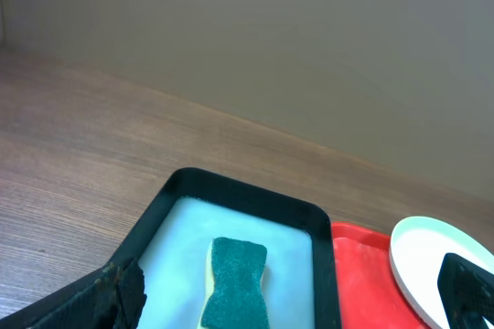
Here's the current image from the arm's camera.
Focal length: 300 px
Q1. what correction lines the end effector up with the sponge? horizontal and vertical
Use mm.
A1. left by 43mm / down by 128mm

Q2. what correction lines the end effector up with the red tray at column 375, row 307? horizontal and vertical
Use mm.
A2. right by 90mm / down by 200mm

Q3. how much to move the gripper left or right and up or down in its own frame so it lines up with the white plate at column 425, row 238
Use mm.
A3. right by 190mm / down by 203mm

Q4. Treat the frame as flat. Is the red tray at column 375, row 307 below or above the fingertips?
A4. below

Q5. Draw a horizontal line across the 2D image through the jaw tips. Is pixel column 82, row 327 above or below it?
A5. below

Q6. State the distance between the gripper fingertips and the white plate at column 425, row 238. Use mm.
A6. around 380mm

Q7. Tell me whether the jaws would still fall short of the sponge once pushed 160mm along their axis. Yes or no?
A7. no

